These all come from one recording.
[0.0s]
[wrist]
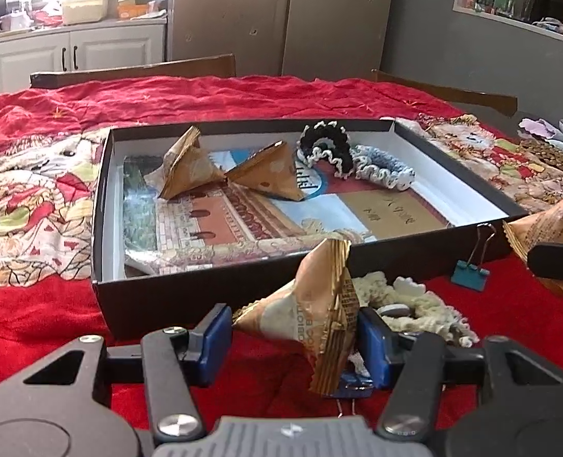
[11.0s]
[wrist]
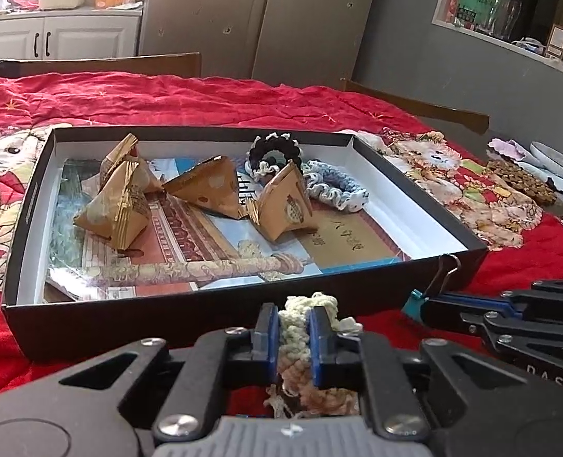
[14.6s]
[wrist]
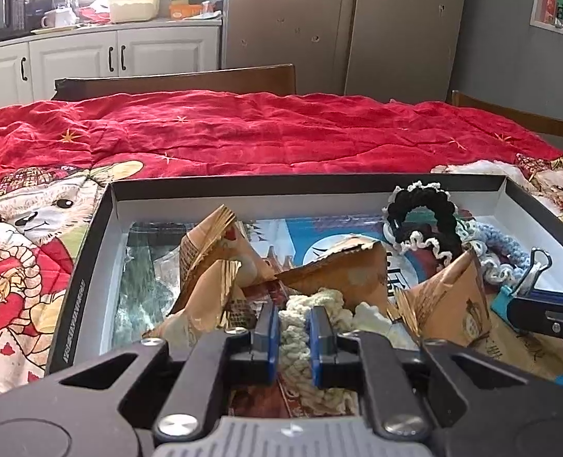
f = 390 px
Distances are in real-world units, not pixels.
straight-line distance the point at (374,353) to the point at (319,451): 3.9 centimeters
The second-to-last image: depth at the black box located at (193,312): 18.0 centimeters
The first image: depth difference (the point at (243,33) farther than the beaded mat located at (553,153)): 74.6 centimeters
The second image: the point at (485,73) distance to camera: 105.9 centimeters
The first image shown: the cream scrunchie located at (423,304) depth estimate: 21.3 centimeters
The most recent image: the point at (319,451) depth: 5.4 centimeters
